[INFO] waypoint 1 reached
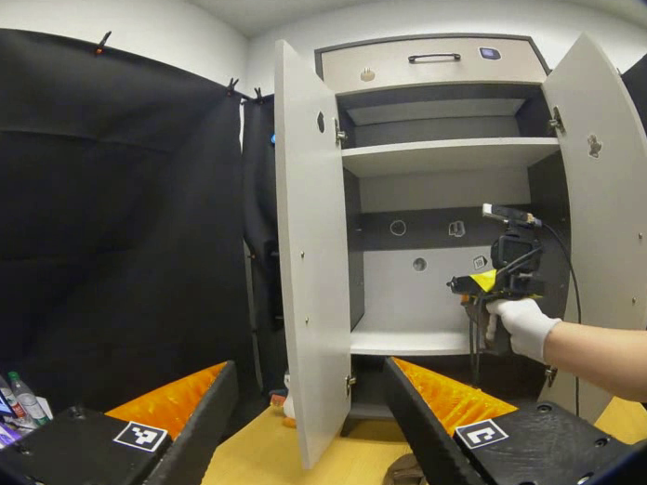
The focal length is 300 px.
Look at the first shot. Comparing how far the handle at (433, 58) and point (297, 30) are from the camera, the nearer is the handle at (433, 58).
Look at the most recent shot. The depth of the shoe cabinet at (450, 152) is 20.8 in.
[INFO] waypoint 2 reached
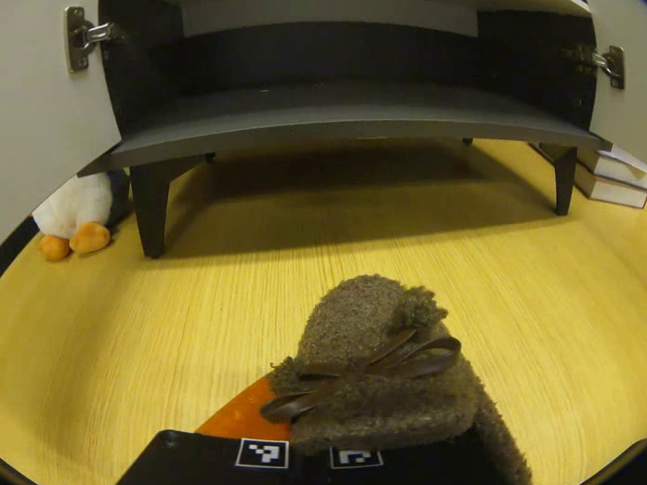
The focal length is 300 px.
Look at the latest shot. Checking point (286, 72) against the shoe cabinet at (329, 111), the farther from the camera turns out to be point (286, 72).
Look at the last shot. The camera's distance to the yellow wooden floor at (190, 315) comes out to 8.1 in.
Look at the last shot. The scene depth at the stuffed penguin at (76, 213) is 10.5 in.
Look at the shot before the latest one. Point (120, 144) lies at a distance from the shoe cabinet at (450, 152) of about 34.8 in.
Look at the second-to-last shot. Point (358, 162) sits 23.3 in from the camera.
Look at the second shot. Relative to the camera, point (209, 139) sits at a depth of 6.4 in.
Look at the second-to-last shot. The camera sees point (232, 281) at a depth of 43.5 in.
